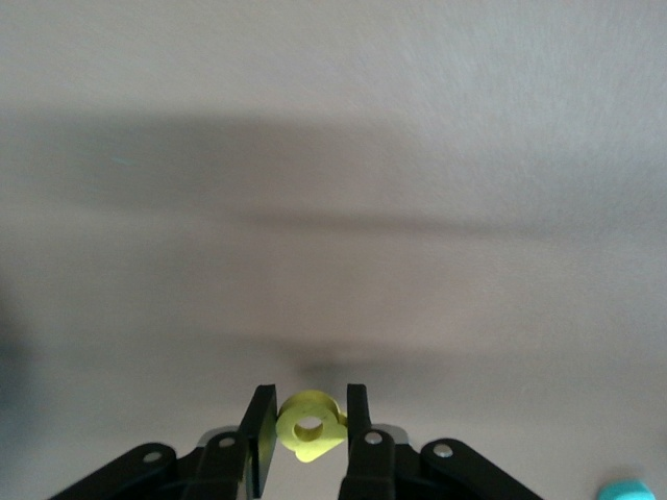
The range from the camera to the yellow round-bowled letter at x=310, y=427 is 0.161 m.
As the crow flies, the spot at pixel x=570, y=264 to the yellow round-bowled letter at x=310, y=427 is 0.123 m.
From the spot at pixel x=416, y=189 to the spot at pixel x=564, y=411 it is 0.126 m.
Along the camera's viewing axis, the spot at pixel x=156, y=229 is 0.155 m out.
From the spot at pixel x=108, y=140 to the spot at pixel x=20, y=72 it is 0.034 m.
The 3D distance between the spot at pixel x=156, y=229 and the spot at pixel x=241, y=347 comes to 0.059 m.
